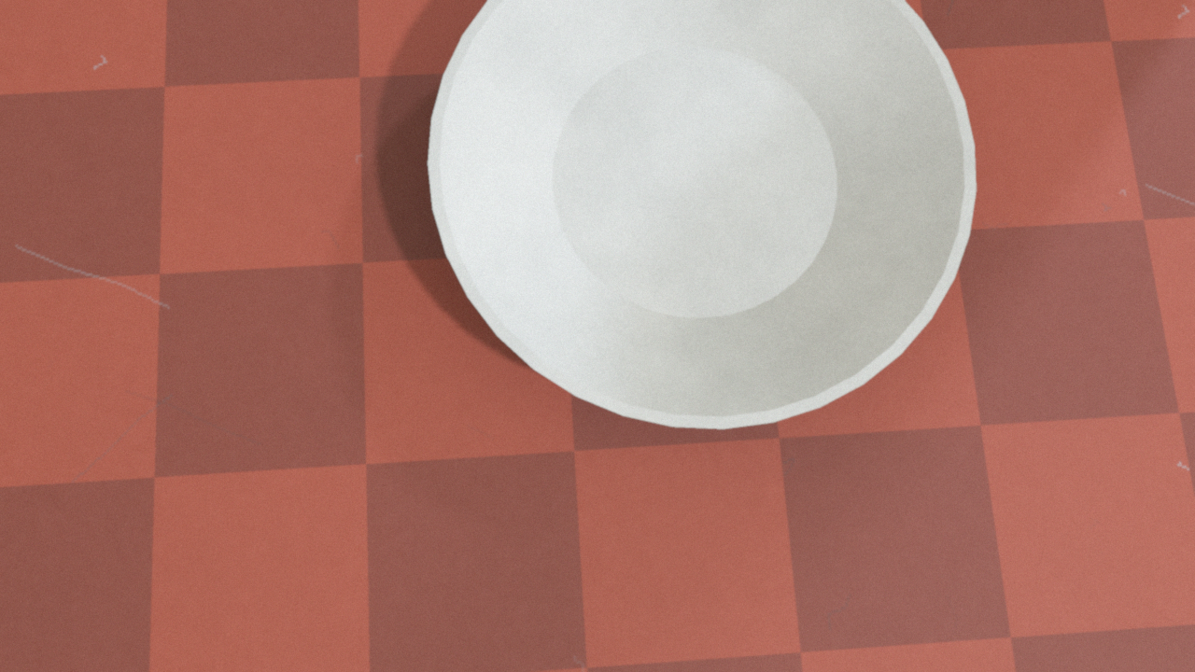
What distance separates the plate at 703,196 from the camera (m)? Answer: 0.255 m.
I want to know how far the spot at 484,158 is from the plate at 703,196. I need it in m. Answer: 0.062 m.
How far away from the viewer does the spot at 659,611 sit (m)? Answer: 0.237 m.
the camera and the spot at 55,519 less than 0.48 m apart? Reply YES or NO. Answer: YES.
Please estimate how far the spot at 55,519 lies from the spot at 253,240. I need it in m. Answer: 0.089 m.
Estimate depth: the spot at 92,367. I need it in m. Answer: 0.246 m.
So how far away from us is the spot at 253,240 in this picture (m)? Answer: 0.253 m.
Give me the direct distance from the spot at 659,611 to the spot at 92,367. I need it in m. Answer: 0.165 m.
